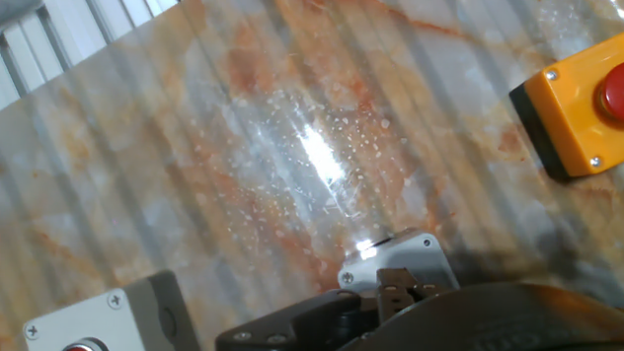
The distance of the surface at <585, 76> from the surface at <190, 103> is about 30.0 cm.
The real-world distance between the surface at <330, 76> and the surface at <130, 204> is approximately 20.1 cm.
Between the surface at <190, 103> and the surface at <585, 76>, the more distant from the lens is the surface at <190, 103>.
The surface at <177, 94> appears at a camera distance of 38.6 cm.
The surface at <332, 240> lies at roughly 36.8 cm from the camera.
